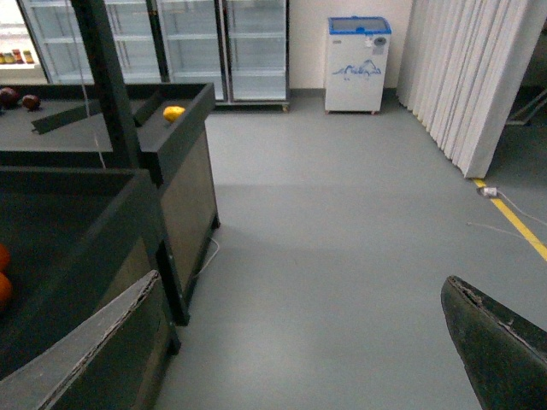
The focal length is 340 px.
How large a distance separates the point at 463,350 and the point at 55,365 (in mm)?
96

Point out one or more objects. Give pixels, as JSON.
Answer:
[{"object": "yellow fruit", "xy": [174, 113]}]

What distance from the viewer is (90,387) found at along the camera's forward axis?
0.221 feet

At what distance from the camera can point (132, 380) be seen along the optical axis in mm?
84

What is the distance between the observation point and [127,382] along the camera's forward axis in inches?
3.20

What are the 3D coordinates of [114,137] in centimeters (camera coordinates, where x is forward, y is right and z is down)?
(83.0, -38.9, -17.7)

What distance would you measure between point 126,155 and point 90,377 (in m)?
0.86

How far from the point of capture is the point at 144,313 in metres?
0.09

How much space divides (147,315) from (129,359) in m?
0.01

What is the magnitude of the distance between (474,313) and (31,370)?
98 mm

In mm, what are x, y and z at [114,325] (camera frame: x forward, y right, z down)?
(75, -35, 26)

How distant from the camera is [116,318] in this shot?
0.253ft

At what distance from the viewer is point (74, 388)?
63 millimetres

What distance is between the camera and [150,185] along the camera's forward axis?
0.79 metres

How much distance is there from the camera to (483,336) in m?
0.08
